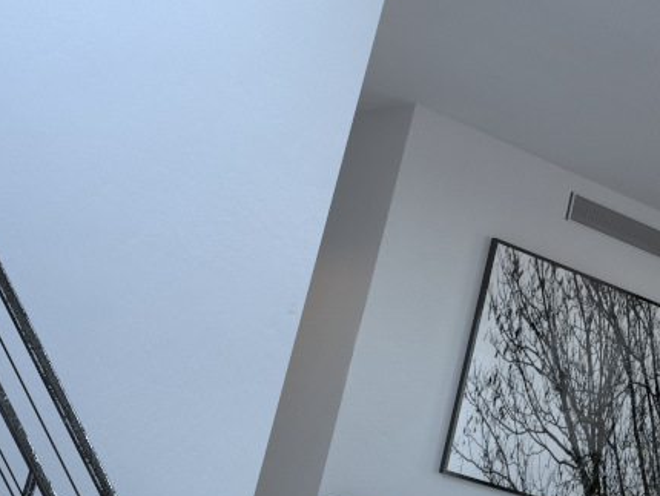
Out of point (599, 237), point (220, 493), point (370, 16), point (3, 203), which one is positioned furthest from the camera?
point (599, 237)

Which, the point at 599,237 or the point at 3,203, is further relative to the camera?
the point at 599,237

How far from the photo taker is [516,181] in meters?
7.64

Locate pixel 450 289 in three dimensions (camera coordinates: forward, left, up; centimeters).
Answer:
(739, -65, -22)

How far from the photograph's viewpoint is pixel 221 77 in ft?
15.9

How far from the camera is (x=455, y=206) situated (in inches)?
292

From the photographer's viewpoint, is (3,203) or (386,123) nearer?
(3,203)

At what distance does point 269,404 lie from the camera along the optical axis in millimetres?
4957

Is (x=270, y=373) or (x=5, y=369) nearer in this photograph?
(x=5, y=369)

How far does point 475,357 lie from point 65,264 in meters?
3.37

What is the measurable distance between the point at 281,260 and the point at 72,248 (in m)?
0.80

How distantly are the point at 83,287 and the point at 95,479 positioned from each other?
3.37 feet

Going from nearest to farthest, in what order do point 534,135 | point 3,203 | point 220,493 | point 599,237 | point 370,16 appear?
point 3,203
point 220,493
point 370,16
point 534,135
point 599,237

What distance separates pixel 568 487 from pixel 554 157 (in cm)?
183

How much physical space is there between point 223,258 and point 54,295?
0.63 m

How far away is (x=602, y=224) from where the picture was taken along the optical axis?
8481 millimetres

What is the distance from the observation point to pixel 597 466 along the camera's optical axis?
7891 mm

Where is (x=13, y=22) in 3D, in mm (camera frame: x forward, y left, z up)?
(4439, 1049, 742)

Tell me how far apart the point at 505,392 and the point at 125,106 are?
3.56 metres

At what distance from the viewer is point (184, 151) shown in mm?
4773

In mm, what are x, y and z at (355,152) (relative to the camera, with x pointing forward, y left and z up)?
(7652, -142, 535)

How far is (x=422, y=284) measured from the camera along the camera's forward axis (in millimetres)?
7297

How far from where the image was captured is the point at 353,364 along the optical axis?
7.07 m
